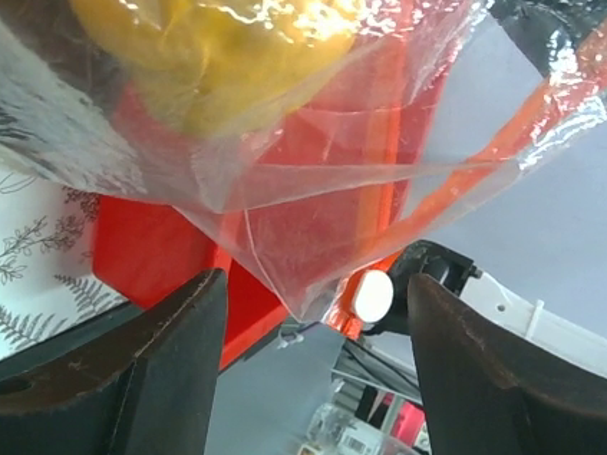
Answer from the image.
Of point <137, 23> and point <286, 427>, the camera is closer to point <137, 23>.
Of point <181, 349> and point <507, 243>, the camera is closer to point <181, 349>.
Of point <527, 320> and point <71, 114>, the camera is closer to point <71, 114>.
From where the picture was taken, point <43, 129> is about 106 millimeters away.
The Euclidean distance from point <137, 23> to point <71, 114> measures 27 millimeters.
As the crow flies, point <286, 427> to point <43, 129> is 702 millimeters.
